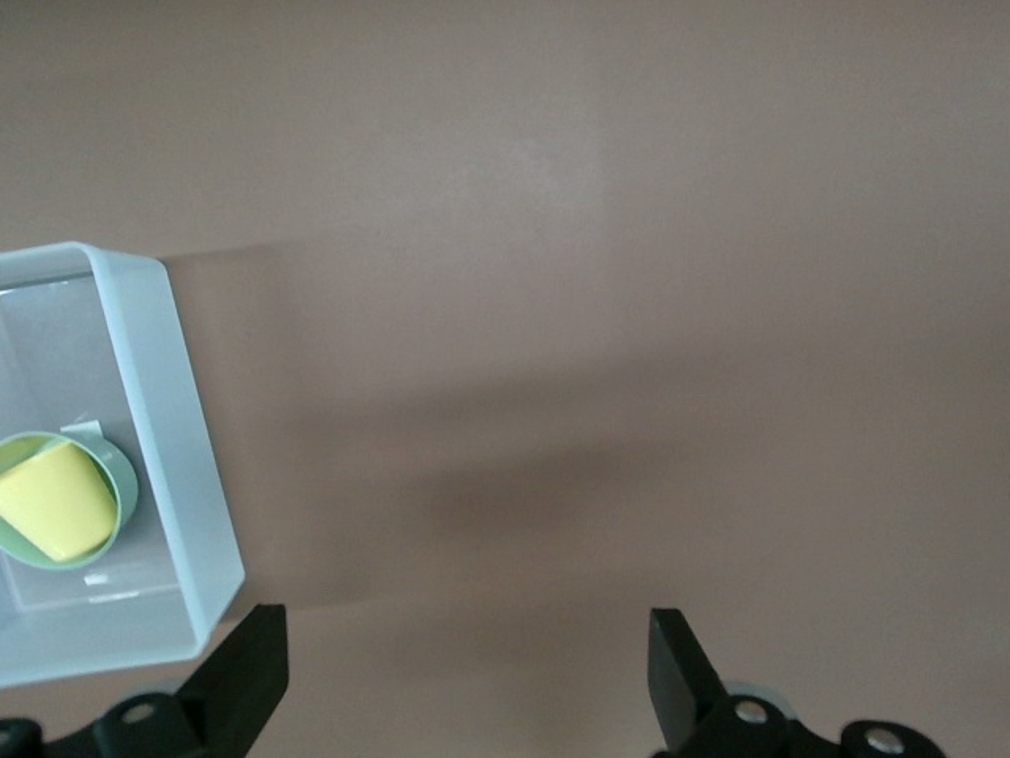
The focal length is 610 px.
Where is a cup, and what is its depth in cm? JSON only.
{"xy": [56, 504], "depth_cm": 48.5}
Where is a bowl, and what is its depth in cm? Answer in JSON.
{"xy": [127, 482], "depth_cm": 52.9}
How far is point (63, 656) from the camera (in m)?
0.51
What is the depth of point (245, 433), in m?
0.55
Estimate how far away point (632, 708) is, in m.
0.61
